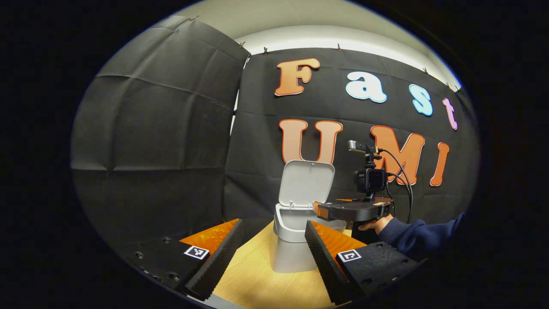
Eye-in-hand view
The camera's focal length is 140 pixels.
Q1. How far does the point at (x=315, y=246) lie from the point of view of this shot?
A: 20 cm
B: 9 cm
A1. B

Q2. The point at (x=279, y=73) vs the point at (x=321, y=172): is the first one nearer the camera?
A: Yes
B: No
A2. B

Q3. Looking at this photo, what's the depth of the point at (x=347, y=182)?
A: 113 cm
B: 67 cm
A3. B

Q4. Which of these is closer to the viewer: the point at (x=362, y=156) or the point at (x=244, y=196)?
A: the point at (x=244, y=196)
B: the point at (x=362, y=156)
A4. B

Q5. What's the depth of the point at (x=324, y=191) in this frame?
A: 55 cm
B: 31 cm
A5. A

